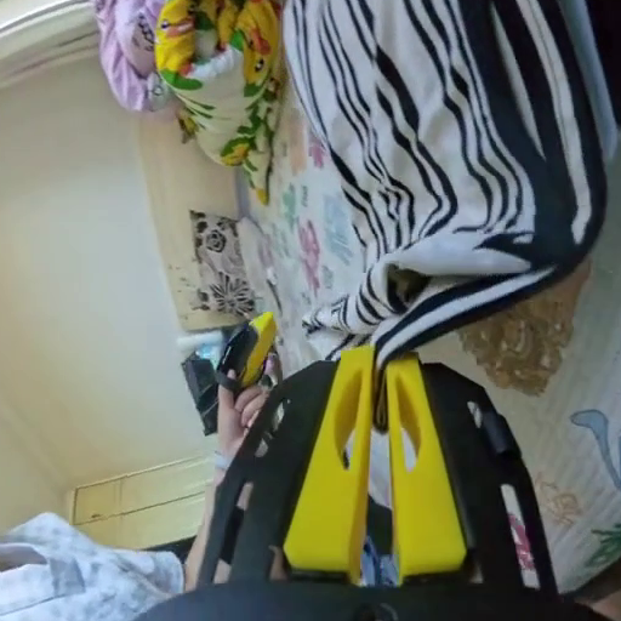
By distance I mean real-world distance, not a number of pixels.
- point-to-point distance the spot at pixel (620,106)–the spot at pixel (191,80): 97.4 centimeters
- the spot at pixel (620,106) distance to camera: 13.2 centimeters
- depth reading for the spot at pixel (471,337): 37.5 centimeters
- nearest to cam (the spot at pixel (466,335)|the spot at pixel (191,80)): the spot at pixel (466,335)
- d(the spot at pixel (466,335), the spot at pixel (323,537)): 37.4 centimeters
